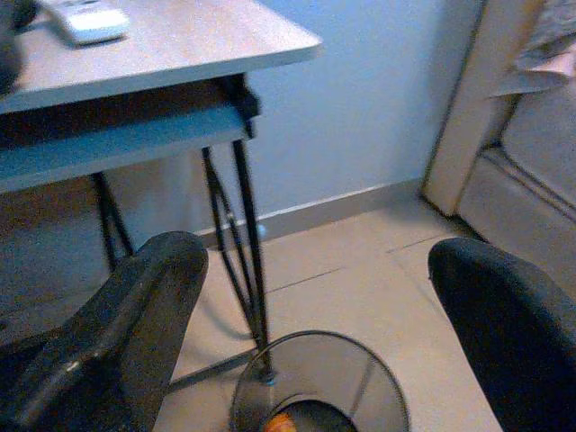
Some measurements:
When the white remote at pixel (x=85, y=20) and the spot at pixel (x=86, y=243) are compared by distance to the camera, the closer is the white remote at pixel (x=85, y=20).
The distance from the worktop at pixel (x=171, y=49) to the tiled floor at pixel (x=360, y=270) is 803 millimeters.
The worktop at pixel (x=171, y=49) has a depth from the camera of 304 millimeters.
Measured from the camera, the tiled floor at pixel (x=360, y=270) is 997 millimeters away.
The spot at pixel (x=157, y=205) has a depth from the camera of 854 millimeters.
